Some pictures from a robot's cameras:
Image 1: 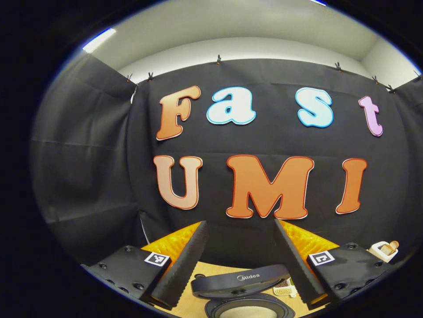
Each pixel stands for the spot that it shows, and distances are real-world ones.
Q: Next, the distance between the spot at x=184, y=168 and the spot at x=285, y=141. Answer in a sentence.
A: They're about 19.4 inches apart.
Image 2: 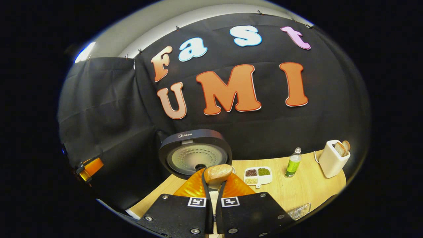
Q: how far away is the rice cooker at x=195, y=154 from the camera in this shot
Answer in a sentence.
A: That's 12.4 inches.
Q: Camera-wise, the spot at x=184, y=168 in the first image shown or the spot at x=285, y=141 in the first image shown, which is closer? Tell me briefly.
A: Closer: the spot at x=285, y=141 in the first image shown
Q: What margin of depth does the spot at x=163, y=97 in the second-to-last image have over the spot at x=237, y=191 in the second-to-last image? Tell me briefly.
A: 8.4 inches, approximately.
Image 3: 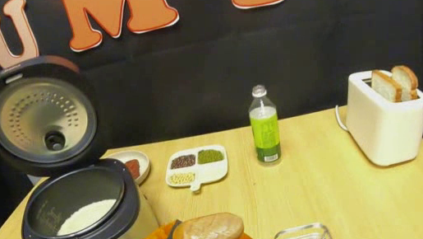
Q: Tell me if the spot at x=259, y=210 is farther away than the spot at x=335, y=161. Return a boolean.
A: false
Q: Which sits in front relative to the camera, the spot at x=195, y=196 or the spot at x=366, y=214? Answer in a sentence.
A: The nearer one is the spot at x=366, y=214.
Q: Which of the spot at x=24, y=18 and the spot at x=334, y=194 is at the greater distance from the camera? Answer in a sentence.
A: The spot at x=24, y=18 sits farther back.
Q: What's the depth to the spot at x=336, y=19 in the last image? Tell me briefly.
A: About 27.7 inches from the camera.
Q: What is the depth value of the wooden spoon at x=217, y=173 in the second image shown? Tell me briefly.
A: Looks like 4.2 inches.
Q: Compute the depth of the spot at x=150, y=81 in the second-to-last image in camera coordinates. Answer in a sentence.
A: That's 33.9 inches.
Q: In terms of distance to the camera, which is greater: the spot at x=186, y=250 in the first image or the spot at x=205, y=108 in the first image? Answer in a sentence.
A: The spot at x=205, y=108 in the first image is further away.
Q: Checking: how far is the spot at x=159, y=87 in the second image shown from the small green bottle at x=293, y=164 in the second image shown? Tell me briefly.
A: Looks like 44.9 inches.
